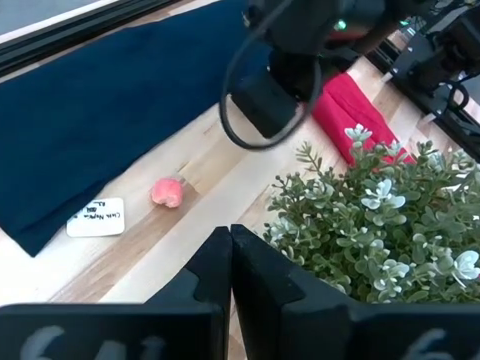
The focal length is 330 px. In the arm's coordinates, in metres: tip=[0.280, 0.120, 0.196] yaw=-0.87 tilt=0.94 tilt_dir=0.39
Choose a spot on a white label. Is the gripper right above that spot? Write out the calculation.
White label: pixel (96, 217)
Spot straight below the gripper: (118, 316)
Offset right in the picture ≈ -0.031 m
Offset up in the picture ≈ 0.081 m
Picture right, in the arm's axes = (cos(yaw), sin(yaw)) = (cos(-0.87), sin(-0.87)) = (0.645, -0.764)
Picture up, in the arm's axes = (-sin(yaw), cos(yaw)) = (0.764, 0.645)
Move = offset right * picture right + offset up * picture up = -0.031 * (0.645, -0.764) + 0.081 * (0.764, 0.645) = (0.042, 0.076) m
New position = tip + move = (0.280, 0.120) + (0.042, 0.076) = (0.322, 0.196) m
Distance to move = sqrt(0.042^2 + 0.076^2) = 0.087 m
Lined up (within 0.02 m)? 0.087 >= 0.02, so no
